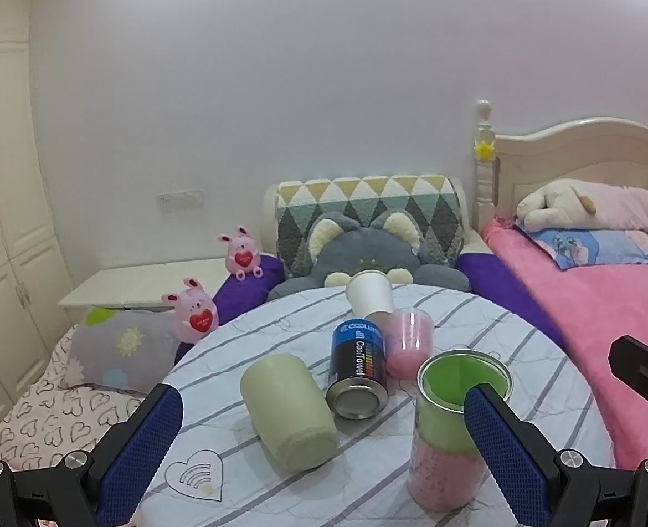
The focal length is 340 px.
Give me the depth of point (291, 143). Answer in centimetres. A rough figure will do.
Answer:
127 cm.
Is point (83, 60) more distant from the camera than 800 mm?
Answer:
Yes.
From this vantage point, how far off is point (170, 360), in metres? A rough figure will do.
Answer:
0.96 m.
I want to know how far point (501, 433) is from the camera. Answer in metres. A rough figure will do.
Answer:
0.08 m.
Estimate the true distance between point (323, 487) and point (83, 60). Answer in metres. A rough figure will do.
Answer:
1.89 m.
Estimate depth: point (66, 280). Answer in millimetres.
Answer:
1612 mm.
